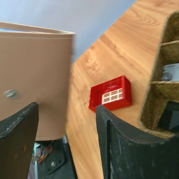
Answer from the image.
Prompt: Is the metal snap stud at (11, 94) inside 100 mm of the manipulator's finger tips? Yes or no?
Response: Yes

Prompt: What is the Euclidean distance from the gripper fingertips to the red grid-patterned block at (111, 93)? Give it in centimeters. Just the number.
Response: 28.4

